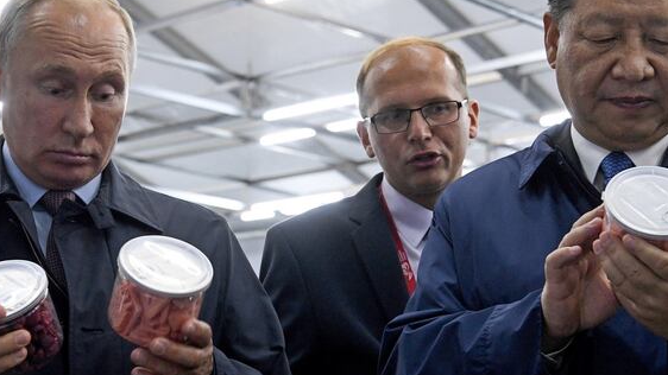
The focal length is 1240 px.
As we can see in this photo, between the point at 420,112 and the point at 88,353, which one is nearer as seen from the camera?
the point at 88,353

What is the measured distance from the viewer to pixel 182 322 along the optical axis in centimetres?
178

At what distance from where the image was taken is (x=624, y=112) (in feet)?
5.99

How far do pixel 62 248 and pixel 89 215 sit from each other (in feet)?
0.27

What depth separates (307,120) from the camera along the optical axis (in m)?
11.1

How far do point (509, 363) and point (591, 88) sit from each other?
0.45 meters

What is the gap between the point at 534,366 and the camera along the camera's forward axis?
1.66 meters

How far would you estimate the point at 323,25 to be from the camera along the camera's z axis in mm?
8482

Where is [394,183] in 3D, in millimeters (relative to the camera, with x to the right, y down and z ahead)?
(132, -9, 2733)

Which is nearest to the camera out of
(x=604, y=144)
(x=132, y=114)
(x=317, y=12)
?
(x=604, y=144)

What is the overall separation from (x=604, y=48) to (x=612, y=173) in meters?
0.19

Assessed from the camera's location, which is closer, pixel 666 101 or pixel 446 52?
pixel 666 101

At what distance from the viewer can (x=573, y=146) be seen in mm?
1911

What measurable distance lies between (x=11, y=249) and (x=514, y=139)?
9934mm

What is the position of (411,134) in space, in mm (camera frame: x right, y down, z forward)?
(171, -116, 2726)

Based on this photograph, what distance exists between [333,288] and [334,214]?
21 cm

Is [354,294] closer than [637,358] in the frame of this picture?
No

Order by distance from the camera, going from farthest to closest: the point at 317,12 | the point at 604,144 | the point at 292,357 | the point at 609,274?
the point at 317,12, the point at 292,357, the point at 604,144, the point at 609,274

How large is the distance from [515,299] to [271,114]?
8.45m

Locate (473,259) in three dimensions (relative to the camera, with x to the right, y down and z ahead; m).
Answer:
(0.21, 0.11, 1.83)

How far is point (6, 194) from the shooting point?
2.01 m

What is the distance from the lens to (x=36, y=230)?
6.64ft

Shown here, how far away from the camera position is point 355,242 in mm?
2601
